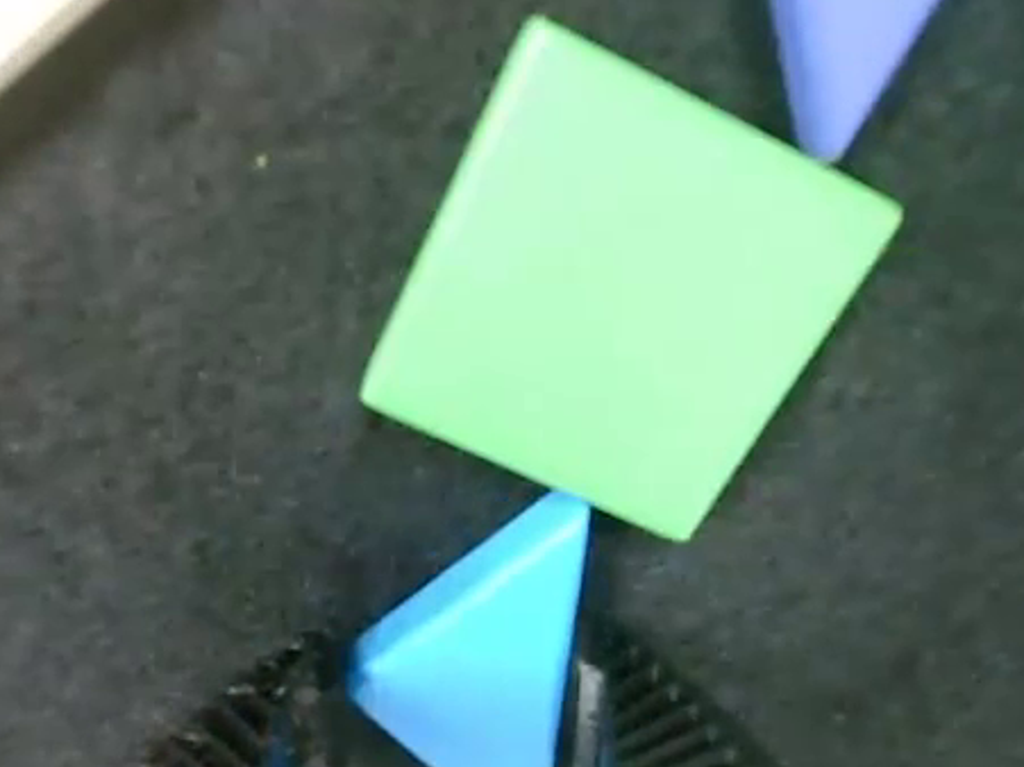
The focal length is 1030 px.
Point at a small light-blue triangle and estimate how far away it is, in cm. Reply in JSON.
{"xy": [482, 700], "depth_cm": 11.8}
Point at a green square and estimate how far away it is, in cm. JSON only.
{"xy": [627, 277], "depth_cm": 9.4}
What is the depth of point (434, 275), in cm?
9.5
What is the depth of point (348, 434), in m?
0.110
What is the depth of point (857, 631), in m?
0.120
